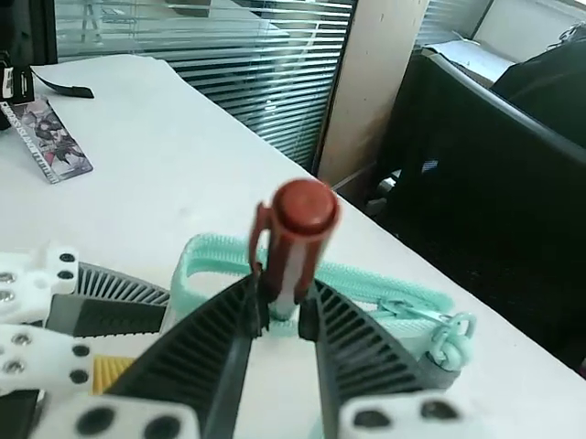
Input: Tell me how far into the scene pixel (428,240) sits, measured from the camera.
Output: That's 28.6 inches.
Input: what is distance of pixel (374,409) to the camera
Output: Looks like 3.1 inches.
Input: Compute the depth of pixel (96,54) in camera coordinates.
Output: 28.5 inches or so.
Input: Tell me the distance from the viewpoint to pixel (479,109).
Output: Depth: 22.2 inches.
